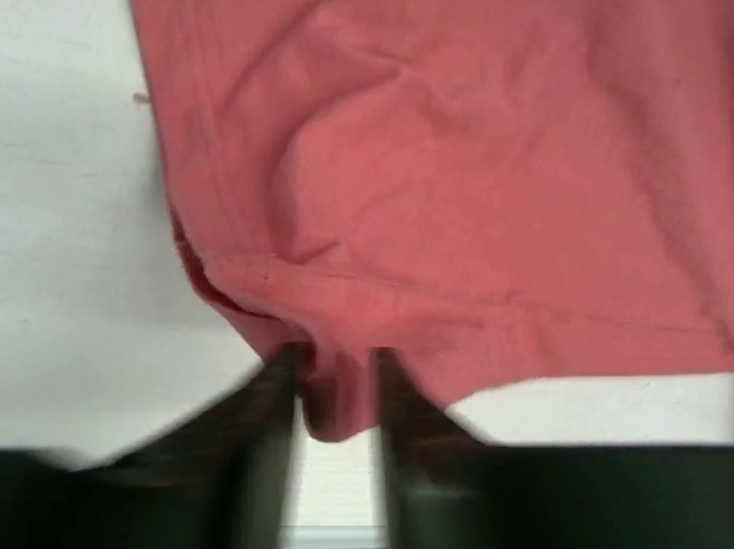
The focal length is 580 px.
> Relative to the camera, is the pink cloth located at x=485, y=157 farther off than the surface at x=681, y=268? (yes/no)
no
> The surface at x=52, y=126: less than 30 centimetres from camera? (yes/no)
yes
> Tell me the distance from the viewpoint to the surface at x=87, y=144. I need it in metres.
roughly 0.229 metres
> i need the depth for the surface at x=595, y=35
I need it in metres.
roughly 0.271 metres
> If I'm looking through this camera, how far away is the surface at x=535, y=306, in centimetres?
roughly 30.7 centimetres
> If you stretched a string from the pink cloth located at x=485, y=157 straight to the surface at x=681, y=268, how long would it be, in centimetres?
roughly 14.3 centimetres
